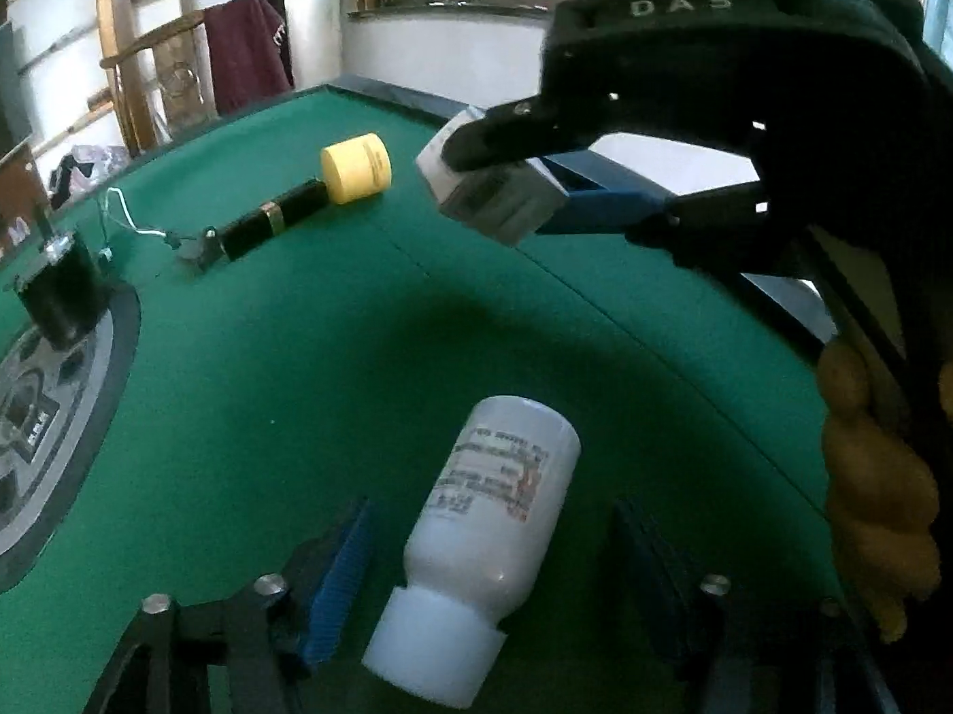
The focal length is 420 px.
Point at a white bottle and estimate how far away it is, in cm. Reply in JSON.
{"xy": [478, 545], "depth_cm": 9.4}
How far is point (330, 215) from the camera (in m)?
0.230
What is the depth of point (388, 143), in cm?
30.5
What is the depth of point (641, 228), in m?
0.151
